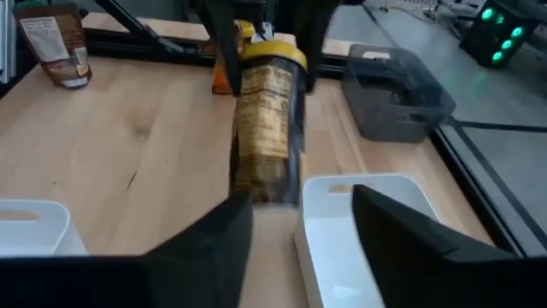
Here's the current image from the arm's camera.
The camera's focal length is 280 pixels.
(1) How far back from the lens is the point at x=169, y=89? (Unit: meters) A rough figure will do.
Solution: 0.49 m.
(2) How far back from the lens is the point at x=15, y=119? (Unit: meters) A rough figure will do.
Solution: 0.40 m.
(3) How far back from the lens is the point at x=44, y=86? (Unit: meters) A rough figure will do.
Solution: 0.45 m.
